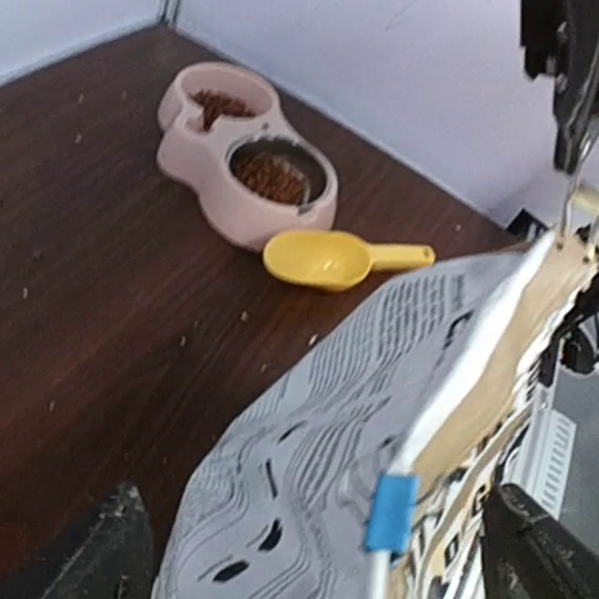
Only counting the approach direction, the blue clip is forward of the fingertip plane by 2.1 centimetres.
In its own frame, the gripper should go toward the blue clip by 2.0 centimetres to the right and 3.5 centimetres down.
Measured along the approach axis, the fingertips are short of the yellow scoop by 39.7 centimetres.
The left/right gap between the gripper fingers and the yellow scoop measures 1.4 centimetres to the right.
